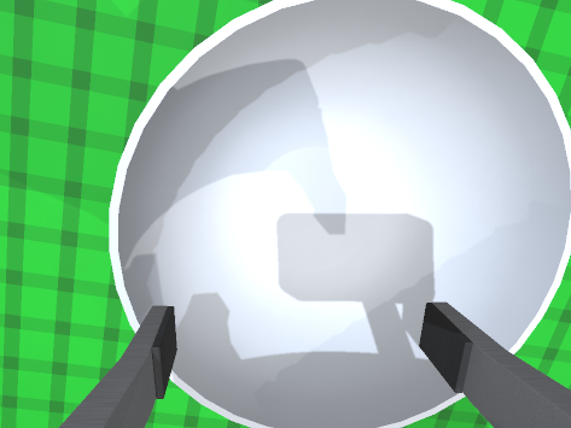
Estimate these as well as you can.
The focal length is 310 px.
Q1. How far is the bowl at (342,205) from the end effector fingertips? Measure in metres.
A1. 0.071

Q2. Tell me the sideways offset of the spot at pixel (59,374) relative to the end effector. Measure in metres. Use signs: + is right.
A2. -0.126

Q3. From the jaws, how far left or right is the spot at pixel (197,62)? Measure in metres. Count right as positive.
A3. -0.034

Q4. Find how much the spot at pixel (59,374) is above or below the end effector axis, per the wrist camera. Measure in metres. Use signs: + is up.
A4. -0.068

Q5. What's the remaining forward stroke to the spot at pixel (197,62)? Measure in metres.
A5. 0.006

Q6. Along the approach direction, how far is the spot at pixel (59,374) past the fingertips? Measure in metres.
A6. 0.051

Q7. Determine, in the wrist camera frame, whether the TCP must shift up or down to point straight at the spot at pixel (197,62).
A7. up

